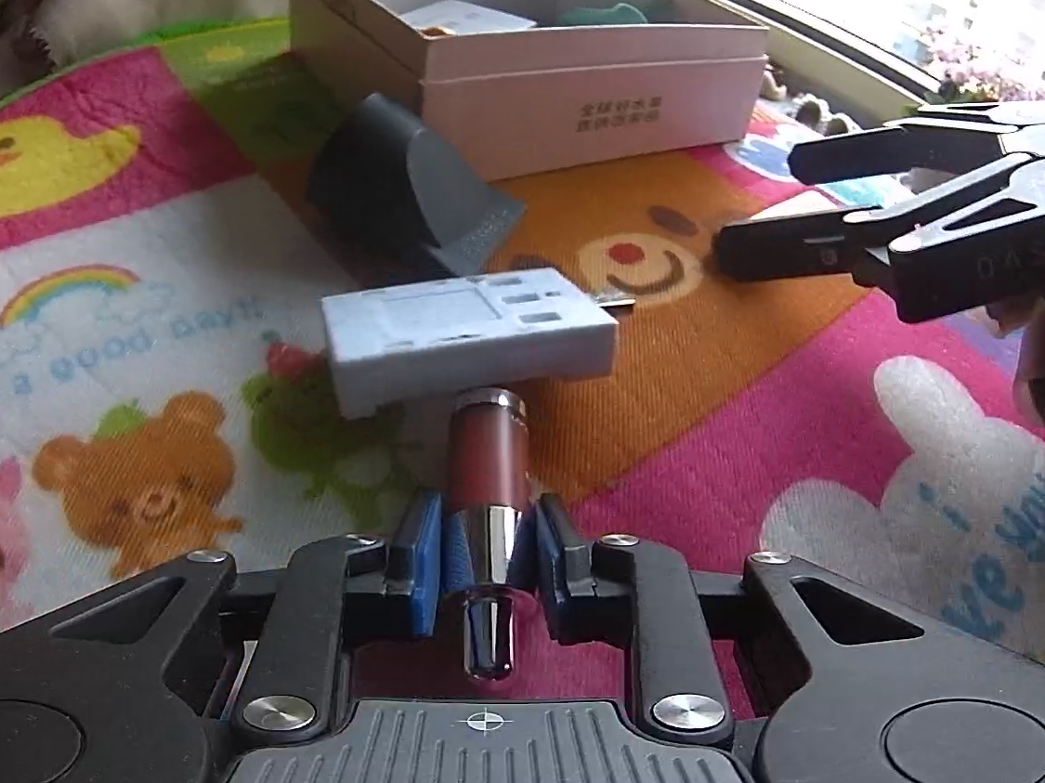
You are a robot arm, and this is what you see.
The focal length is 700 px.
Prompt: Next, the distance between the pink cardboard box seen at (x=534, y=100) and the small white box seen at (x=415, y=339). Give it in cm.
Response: 14.6 cm

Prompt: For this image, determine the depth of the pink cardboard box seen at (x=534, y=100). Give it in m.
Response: 0.273 m

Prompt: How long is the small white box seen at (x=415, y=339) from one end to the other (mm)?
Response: 74 mm

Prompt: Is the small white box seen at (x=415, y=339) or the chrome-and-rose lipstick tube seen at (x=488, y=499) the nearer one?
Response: the chrome-and-rose lipstick tube

